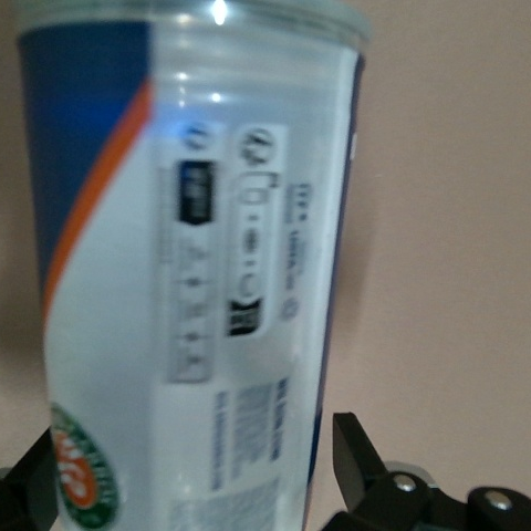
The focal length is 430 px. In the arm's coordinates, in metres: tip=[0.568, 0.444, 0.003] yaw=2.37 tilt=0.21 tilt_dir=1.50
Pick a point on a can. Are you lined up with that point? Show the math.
Can: at (190, 124)
Going straight down, the gripper lands at: (206, 412)
Gap right in the picture ≈ -0.004 m
Gap up in the picture ≈ 0.106 m
Picture right, in the arm's axes = (cos(yaw), sin(yaw)) = (cos(2.37), sin(2.37)) = (-0.717, 0.697)
Picture up, in the arm's axes = (-sin(yaw), cos(yaw)) = (-0.697, -0.717)
Move = gap right × picture right + gap up × picture up = -0.004 × (-0.717, 0.697) + 0.106 × (-0.697, -0.717) = (-0.071, -0.079) m
New position = tip + move = (0.568, 0.444) + (-0.071, -0.079) = (0.497, 0.365) m
Distance to move = √((-0.071)² + (-0.079)²) = 0.106 m
Lined up (within 0.02 m)? 0.106 ≥ 0.02, so no
